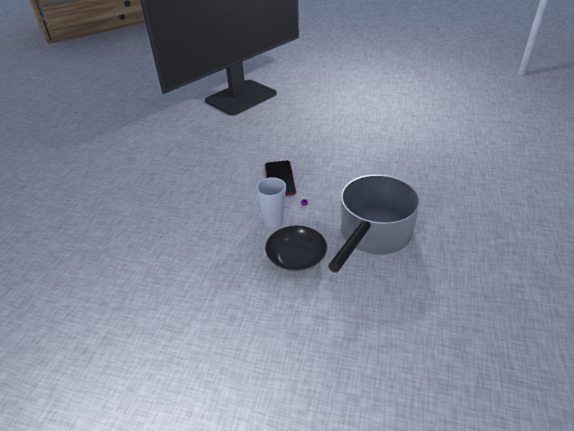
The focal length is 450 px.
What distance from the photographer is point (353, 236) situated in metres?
0.896

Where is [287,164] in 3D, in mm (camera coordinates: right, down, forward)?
(1, -142, 1259)

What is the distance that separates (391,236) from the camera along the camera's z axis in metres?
0.965

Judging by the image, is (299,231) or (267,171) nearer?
(299,231)

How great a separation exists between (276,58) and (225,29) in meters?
0.460

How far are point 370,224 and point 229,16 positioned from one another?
858 mm

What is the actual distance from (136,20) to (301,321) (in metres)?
1.949

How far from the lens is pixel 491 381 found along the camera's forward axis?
0.775 m

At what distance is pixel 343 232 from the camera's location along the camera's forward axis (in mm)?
1041

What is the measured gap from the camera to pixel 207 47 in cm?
139.1

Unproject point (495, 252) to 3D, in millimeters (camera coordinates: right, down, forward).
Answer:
(454, 80, 994)

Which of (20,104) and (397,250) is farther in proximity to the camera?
(20,104)

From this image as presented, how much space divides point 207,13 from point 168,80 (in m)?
0.231

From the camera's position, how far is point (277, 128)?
4.667 ft

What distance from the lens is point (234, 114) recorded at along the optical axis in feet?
4.907

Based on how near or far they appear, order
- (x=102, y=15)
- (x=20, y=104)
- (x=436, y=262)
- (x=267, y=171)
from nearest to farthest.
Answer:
(x=436, y=262), (x=267, y=171), (x=20, y=104), (x=102, y=15)

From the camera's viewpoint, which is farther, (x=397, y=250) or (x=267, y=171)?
(x=267, y=171)

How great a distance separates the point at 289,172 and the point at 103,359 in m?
0.651

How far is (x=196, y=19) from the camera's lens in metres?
1.318

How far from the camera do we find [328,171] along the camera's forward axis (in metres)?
1.240

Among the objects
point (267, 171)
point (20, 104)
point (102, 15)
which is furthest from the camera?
point (102, 15)

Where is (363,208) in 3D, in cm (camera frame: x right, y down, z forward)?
(18.9, -1.7, 111.4)

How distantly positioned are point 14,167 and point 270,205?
2.733ft
